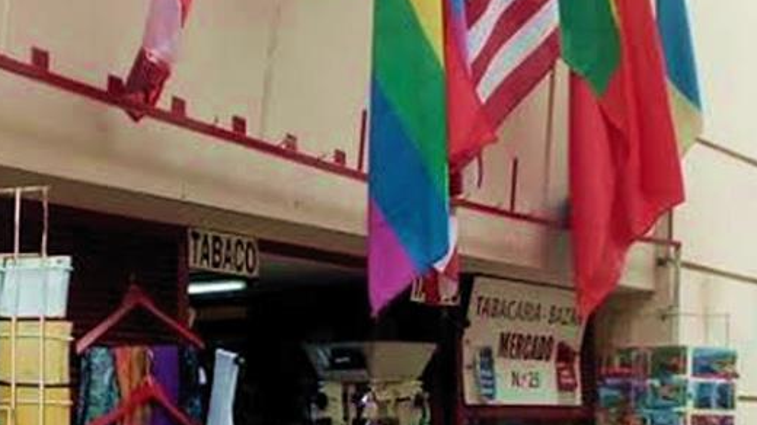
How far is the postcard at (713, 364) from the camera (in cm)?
789.1
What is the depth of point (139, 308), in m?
5.051
